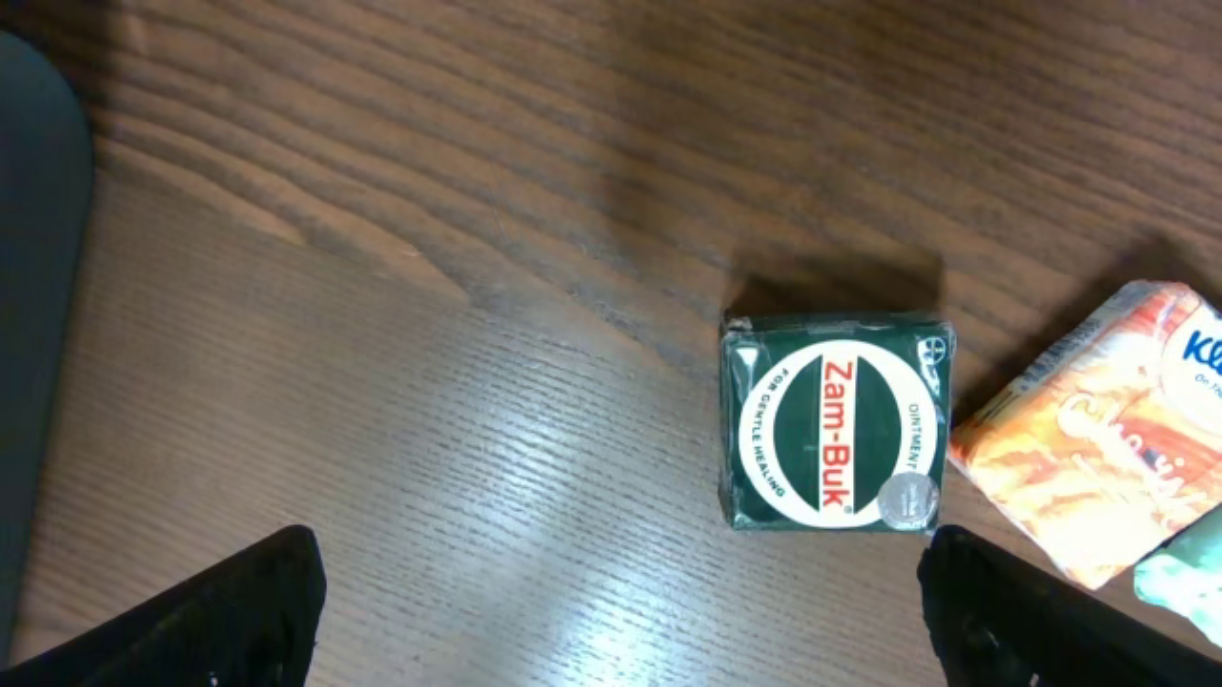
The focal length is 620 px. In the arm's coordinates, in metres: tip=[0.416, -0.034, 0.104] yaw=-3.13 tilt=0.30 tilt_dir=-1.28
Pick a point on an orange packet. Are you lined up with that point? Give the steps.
Orange packet: at (1089, 451)
Going straight down, the gripper lands at: (642, 391)
Gap right in the image ≈ 0.123 m
Gap up in the image ≈ -0.004 m
Image right, in the arm's axes = (cos(yaw), sin(yaw)) = (cos(-3.13), sin(-3.13)) = (-1.000, -0.012)
Image up, in the arm's axes = (-sin(yaw), cos(yaw)) = (0.012, -1.000)
Move = gap right × image right + gap up × image up = 0.123 × (-1.000, -0.012) + (-0.004) × (0.012, -1.000) = (-0.123, 0.003) m
Goal = tip + move = (0.416, -0.034) + (-0.123, 0.003) = (0.293, -0.031) m
Distance to move = √((-0.123)² + 0.003²) = 0.123 m
Lined up (within 0.02 m)? 0.123 ≥ 0.02, so no
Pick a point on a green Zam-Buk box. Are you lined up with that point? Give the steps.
Green Zam-Buk box: at (833, 380)
Going straight down, the gripper lands at: (642, 391)
Gap right in the image ≈ 0.054 m
Gap up in the image ≈ 0.011 m
Image right, in the arm's axes = (cos(yaw), sin(yaw)) = (cos(-3.13), sin(-3.13)) = (-1.000, -0.012)
Image up, in the arm's axes = (-sin(yaw), cos(yaw)) = (0.012, -1.000)
Move = gap right × image right + gap up × image up = 0.054 × (-1.000, -0.012) + 0.011 × (0.012, -1.000) = (-0.054, -0.012) m
Goal = tip + move = (0.416, -0.034) + (-0.054, -0.012) = (0.362, -0.046) m
Distance to move = √((-0.054)² + (-0.012)²) = 0.055 m
Lined up (within 0.02 m)? 0.055 ≥ 0.02, so no
